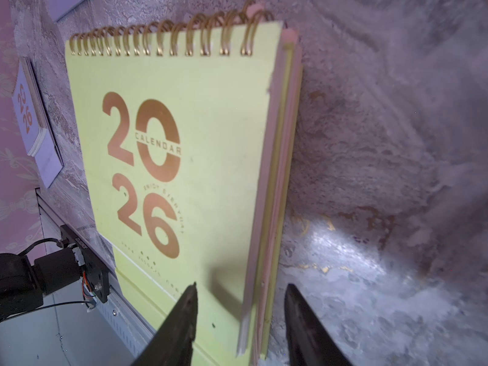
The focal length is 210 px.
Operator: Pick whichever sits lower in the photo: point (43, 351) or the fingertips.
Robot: In the photo, point (43, 351) appears lower than the fingertips.
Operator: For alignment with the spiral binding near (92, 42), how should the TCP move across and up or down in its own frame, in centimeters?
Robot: Shift 8.3cm left and 10.1cm up.
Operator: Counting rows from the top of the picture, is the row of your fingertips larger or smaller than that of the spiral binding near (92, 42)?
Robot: The row number is larger for the fingertips.
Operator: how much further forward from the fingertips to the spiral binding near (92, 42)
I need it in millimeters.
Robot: 72mm ahead.
